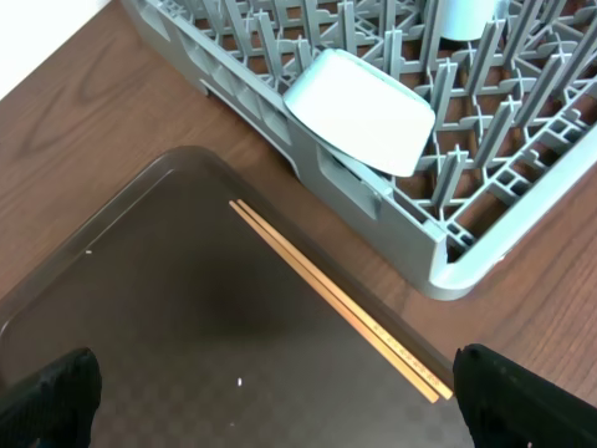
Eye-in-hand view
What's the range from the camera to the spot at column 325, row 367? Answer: 317 millimetres.
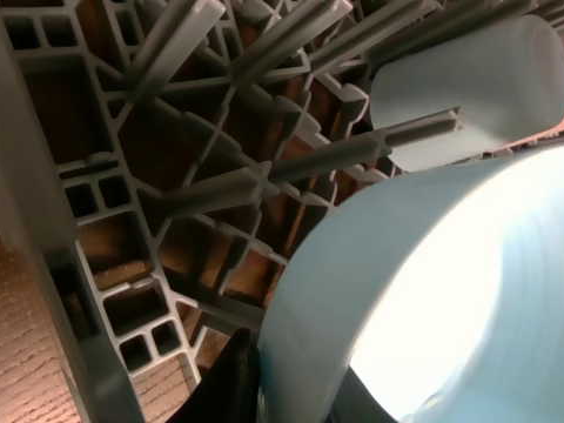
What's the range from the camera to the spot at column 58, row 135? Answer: 154 millimetres.
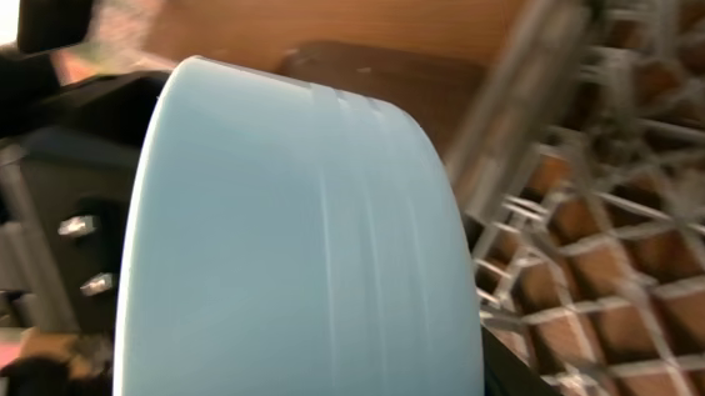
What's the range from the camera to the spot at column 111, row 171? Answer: 111 millimetres.
